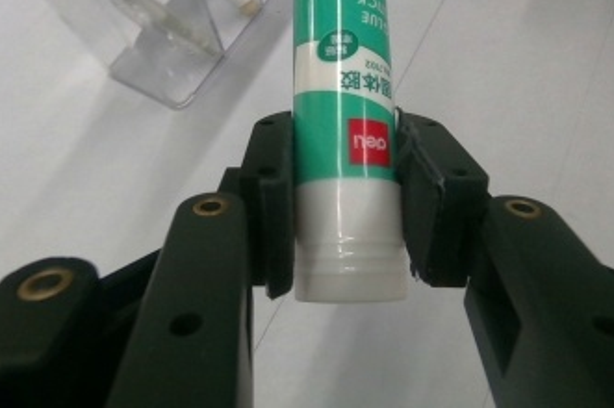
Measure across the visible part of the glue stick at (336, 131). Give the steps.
Physical size ≈ 2.1 cm
Edges: (296, 132), (394, 131)
Size in the image = sqrt((394 - 296)^2 + (132 - 131)^2) = 98 px
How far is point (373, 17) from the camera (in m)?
0.090
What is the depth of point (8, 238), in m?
0.199
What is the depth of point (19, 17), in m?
0.259
